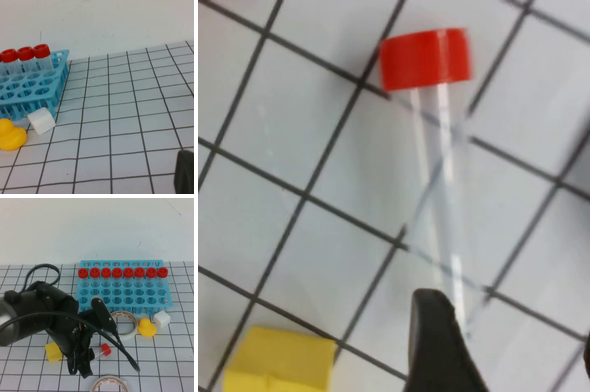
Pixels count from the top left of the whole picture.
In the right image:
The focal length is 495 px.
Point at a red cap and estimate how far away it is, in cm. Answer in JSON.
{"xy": [426, 57], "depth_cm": 16.4}
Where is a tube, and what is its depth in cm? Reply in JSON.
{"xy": [439, 188], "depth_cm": 18.7}
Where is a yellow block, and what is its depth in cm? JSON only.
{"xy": [278, 359], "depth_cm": 18.6}
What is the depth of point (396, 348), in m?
0.197
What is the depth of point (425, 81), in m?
0.166
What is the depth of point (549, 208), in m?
0.183
